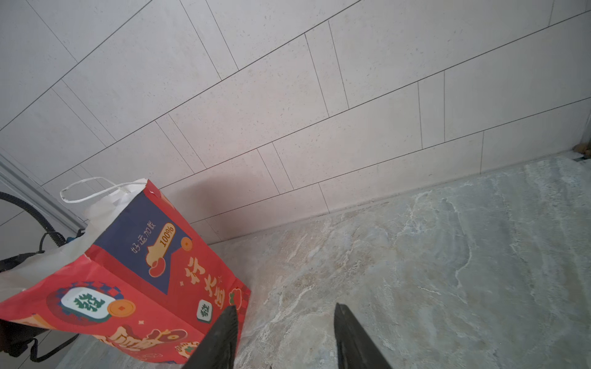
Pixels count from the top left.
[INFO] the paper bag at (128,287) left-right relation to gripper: left
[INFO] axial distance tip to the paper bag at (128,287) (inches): 3.9
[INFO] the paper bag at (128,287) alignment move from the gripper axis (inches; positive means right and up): [-6.5, -3.6]
